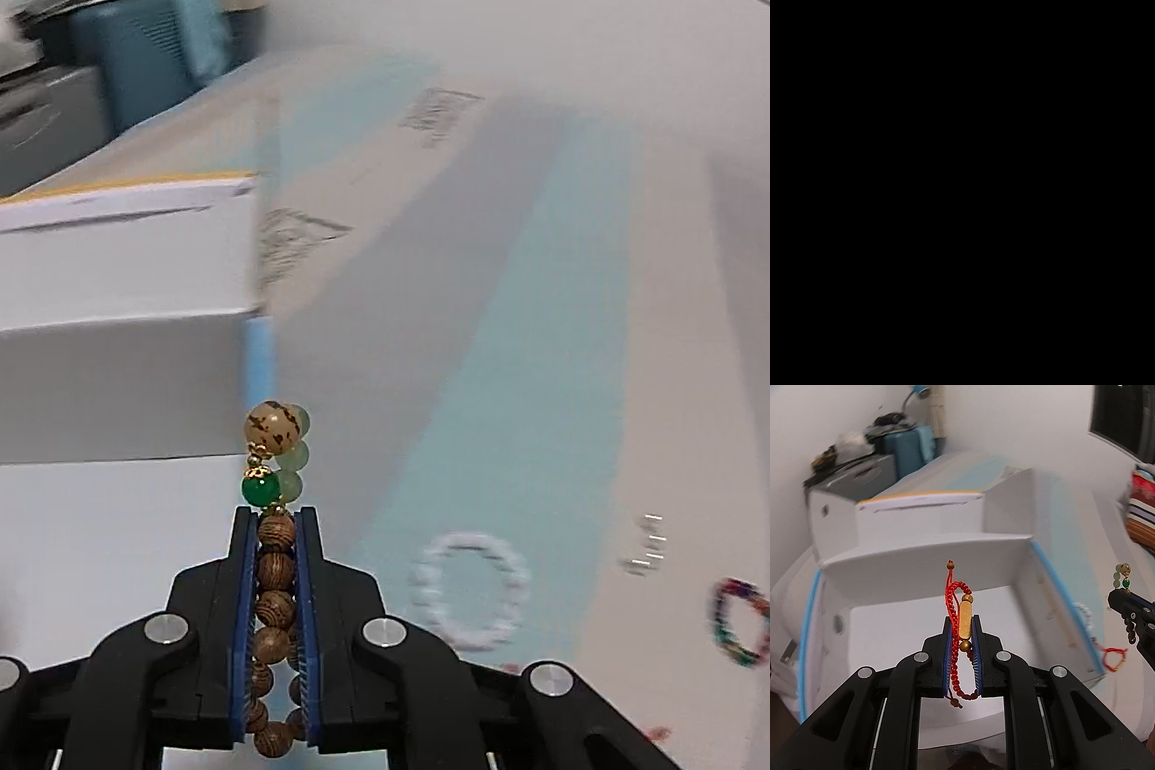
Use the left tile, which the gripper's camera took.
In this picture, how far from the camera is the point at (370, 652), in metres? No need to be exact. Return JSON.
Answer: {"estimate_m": 0.07}
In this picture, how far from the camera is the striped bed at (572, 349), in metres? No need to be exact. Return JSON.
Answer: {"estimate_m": 0.48}
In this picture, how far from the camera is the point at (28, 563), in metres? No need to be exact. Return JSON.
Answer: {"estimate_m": 0.27}
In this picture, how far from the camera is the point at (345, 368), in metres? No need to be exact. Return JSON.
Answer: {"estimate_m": 0.43}
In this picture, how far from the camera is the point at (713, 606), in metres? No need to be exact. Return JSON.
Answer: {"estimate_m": 0.30}
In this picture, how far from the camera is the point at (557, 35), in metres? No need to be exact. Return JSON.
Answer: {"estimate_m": 0.93}
